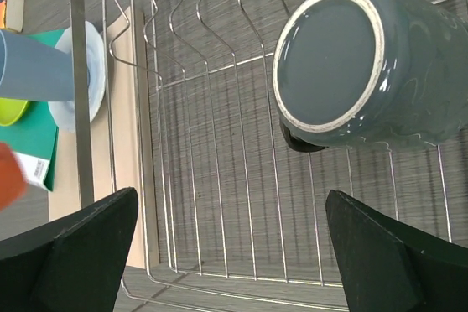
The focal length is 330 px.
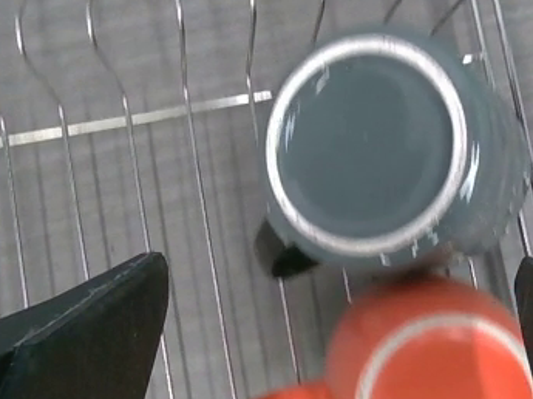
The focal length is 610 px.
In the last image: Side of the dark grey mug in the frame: right.
